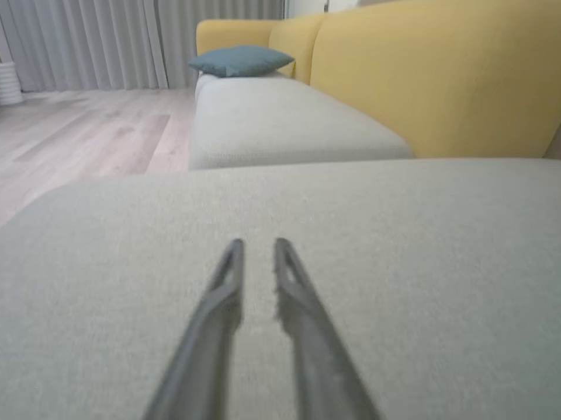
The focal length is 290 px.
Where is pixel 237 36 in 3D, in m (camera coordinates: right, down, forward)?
(-0.383, -1.548, 2.557)

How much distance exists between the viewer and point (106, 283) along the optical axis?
0.776ft

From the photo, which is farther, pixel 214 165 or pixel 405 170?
pixel 214 165

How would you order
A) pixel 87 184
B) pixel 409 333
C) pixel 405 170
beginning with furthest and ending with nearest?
pixel 405 170
pixel 87 184
pixel 409 333

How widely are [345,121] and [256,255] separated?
0.642 m

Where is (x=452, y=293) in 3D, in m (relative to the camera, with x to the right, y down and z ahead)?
(0.146, 0.071, 0.248)

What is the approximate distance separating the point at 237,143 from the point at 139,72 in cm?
333.5

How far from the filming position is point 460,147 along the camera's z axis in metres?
0.704

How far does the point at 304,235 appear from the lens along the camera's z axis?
0.302 m

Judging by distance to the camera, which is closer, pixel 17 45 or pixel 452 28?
pixel 452 28

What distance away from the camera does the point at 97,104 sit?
2.553 metres

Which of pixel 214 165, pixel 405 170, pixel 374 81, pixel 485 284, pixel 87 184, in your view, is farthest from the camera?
pixel 374 81

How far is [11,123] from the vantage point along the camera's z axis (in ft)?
6.330

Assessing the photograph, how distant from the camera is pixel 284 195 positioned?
0.377m

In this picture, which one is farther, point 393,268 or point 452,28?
point 452,28

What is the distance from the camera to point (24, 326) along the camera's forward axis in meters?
0.197

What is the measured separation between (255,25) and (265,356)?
2.945m

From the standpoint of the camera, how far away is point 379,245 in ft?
0.967

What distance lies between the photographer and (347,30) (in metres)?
1.175

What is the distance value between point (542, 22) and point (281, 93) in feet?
2.478

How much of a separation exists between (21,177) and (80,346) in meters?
1.484

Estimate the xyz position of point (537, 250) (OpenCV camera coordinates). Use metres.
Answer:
(0.264, 0.042, 0.302)

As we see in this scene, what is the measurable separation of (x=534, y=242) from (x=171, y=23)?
3801 mm
